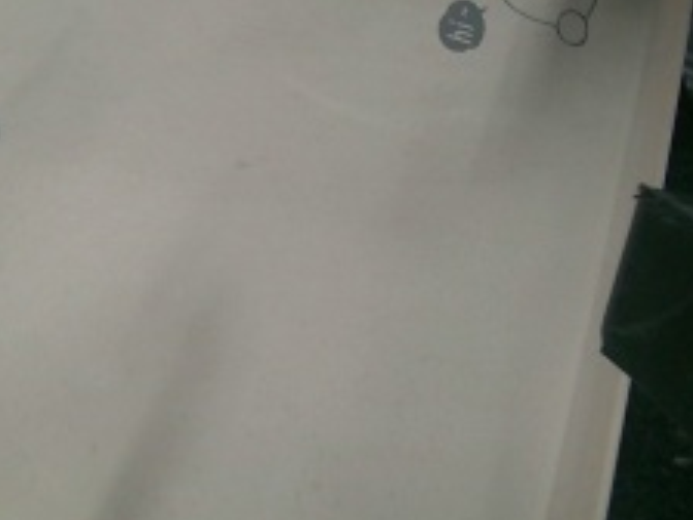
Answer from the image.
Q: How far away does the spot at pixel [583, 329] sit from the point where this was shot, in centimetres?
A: 23.1
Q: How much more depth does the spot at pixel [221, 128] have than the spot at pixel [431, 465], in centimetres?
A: 3.5
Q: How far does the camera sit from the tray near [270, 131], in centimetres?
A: 23.4
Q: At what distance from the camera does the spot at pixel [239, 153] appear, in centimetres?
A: 22.6
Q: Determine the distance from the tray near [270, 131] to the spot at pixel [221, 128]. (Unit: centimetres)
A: 1.7
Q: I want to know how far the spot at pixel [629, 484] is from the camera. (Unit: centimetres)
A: 22.7
